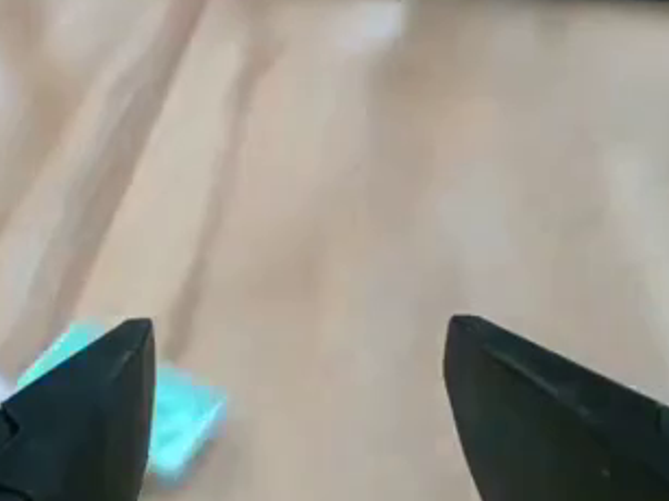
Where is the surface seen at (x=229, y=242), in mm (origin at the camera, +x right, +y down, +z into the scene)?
(-47, -3, 308)

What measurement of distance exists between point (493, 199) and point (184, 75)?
18.8cm

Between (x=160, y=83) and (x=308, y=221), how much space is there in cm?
13.9

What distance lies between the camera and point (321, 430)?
249 millimetres

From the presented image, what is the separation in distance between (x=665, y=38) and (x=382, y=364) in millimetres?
369

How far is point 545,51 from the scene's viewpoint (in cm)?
47.8

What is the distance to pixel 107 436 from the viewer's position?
7.6 cm

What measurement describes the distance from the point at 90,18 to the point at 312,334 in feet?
0.949

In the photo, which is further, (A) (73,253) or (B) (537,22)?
(B) (537,22)

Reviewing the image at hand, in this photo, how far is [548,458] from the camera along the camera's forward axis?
0.082m

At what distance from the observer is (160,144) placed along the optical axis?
353 mm

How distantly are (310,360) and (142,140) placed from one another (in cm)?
15.7

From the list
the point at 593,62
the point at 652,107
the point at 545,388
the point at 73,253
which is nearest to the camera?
the point at 545,388

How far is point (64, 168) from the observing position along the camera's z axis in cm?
32.9

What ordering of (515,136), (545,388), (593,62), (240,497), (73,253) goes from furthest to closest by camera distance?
(593,62), (515,136), (73,253), (240,497), (545,388)

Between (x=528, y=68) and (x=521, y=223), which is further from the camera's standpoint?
(x=528, y=68)

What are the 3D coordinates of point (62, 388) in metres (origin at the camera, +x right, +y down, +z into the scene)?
(-0.030, 0.015, 0.076)

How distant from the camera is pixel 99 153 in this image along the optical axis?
34.2 centimetres

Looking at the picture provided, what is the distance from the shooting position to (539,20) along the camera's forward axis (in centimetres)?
51.0

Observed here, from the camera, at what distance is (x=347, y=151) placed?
1.215 ft

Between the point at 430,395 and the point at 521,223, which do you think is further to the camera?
the point at 521,223

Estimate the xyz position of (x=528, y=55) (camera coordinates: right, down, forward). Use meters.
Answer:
(0.122, -0.125, 0.470)
